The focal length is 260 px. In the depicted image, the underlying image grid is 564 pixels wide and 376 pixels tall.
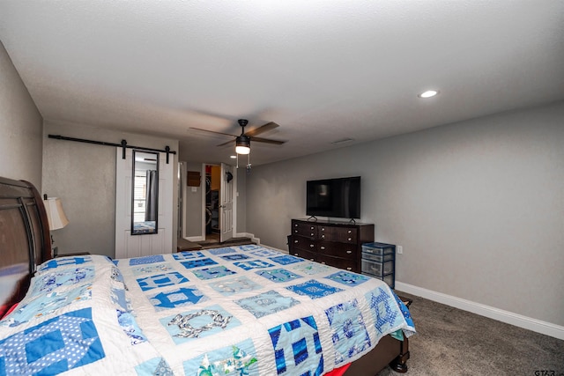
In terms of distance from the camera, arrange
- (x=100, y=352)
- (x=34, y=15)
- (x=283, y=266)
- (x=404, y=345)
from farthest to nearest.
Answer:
(x=283, y=266) → (x=404, y=345) → (x=34, y=15) → (x=100, y=352)

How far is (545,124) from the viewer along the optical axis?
9.02ft

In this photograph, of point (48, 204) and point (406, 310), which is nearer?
point (406, 310)

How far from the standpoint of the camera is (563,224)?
2.62m

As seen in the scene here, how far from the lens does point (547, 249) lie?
2.71 meters

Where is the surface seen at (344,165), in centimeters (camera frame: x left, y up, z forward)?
(-119, 42, 495)

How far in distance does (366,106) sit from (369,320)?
211 centimetres

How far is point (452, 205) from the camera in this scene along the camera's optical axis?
11.3 feet

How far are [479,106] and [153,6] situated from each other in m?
3.18

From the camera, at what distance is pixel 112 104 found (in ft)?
9.12

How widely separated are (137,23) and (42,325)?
1.58 metres

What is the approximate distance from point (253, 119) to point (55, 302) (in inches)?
102

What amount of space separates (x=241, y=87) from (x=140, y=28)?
3.16ft

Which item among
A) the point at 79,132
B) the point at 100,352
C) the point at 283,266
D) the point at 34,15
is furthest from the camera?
the point at 79,132

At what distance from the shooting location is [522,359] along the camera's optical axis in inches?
88.2

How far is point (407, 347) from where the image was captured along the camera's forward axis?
2.14m

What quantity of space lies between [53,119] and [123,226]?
1.64m

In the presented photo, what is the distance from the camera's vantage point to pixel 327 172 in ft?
17.3

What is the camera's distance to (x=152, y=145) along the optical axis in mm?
4094

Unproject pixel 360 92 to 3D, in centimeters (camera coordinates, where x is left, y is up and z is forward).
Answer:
(-76, 92, 250)

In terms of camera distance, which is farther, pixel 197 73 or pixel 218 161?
pixel 218 161

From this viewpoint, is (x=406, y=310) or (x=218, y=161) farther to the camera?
(x=218, y=161)

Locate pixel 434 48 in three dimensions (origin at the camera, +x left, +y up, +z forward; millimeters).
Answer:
(-1038, 951, 1764)
